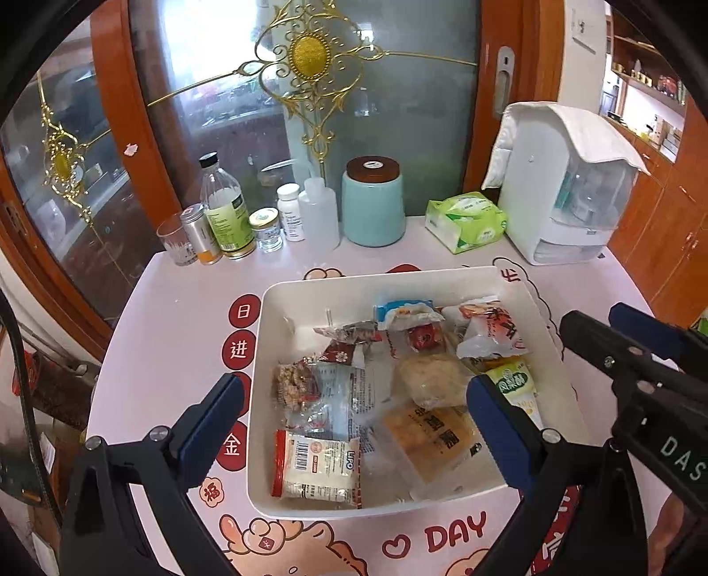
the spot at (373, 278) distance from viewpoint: 313 millimetres.
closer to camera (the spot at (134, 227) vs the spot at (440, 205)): The spot at (440, 205).
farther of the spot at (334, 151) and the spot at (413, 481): The spot at (334, 151).
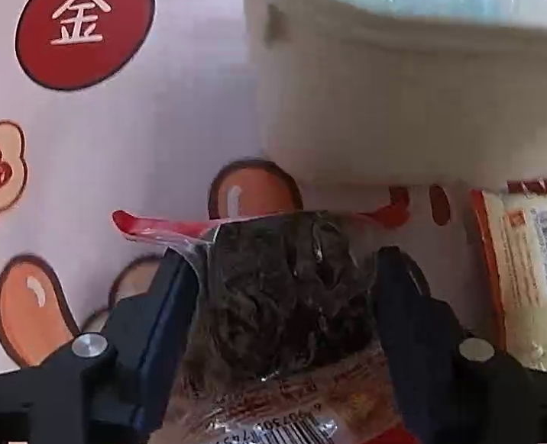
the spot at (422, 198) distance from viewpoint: 143 millimetres.
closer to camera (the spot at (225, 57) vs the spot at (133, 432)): The spot at (133, 432).
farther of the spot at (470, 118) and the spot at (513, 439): The spot at (470, 118).
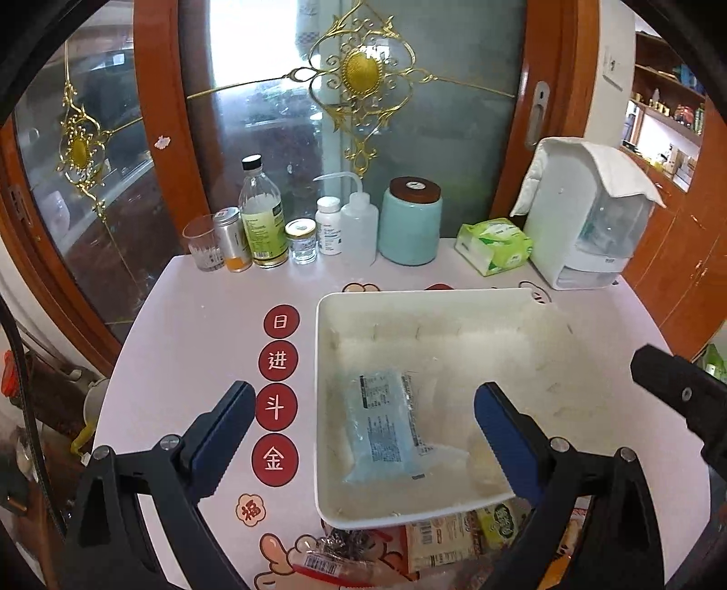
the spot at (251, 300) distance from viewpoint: 436 millimetres.
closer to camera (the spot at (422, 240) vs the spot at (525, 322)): The spot at (525, 322).
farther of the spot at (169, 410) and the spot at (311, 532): The spot at (169, 410).
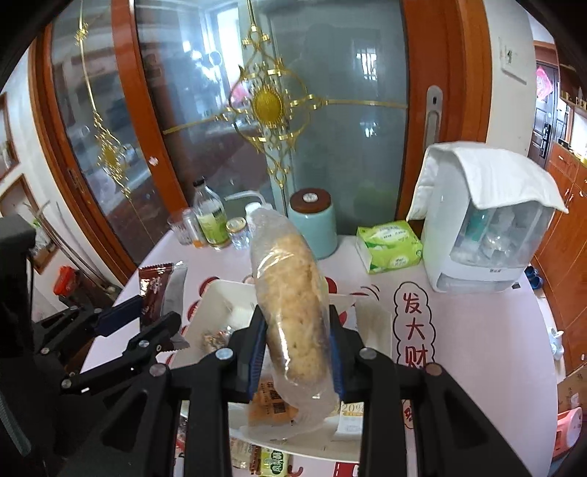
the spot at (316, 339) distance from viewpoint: 93 millimetres.
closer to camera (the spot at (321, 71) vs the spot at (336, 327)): The spot at (336, 327).
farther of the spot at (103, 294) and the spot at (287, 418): The spot at (103, 294).
